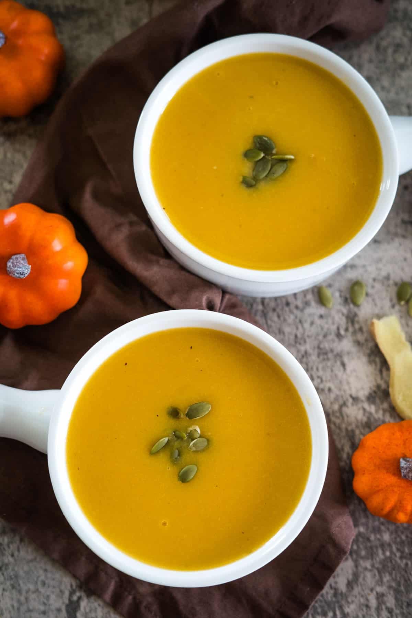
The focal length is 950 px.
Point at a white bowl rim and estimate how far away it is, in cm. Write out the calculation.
Location: (97, 361)
Endpoints: (50, 426), (324, 468)
Size in the image = sqrt((324 - 50)**2 + (468 - 426)**2) = 277 px
Physical size ~ 12.6 cm
Distance from the camera = focal length * physical size / size in the image = 950 * 12.6 / 277 = 43.2 cm
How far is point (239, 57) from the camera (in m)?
0.484
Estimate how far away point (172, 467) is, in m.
0.431
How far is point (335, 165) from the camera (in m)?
0.474
